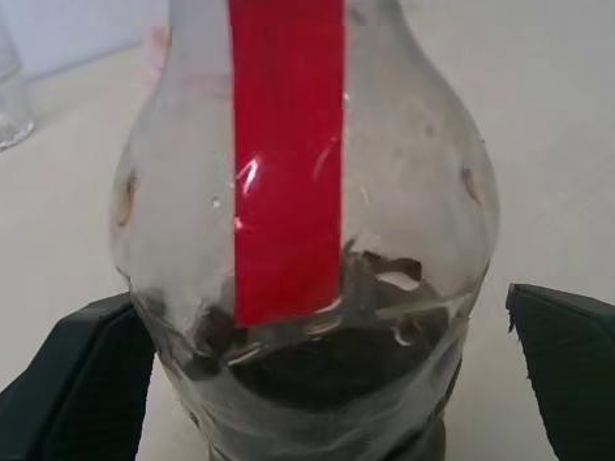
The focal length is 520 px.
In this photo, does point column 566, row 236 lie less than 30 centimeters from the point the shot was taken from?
yes
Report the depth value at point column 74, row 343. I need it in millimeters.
Depth: 70 millimeters.
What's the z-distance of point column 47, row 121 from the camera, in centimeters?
It's roughly 38.8 centimeters from the lens.
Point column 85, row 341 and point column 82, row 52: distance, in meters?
My estimate is 0.471 meters.
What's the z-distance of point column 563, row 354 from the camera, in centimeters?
Somewhere near 8.2 centimeters.
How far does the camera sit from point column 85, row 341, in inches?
Roughly 2.7 inches.
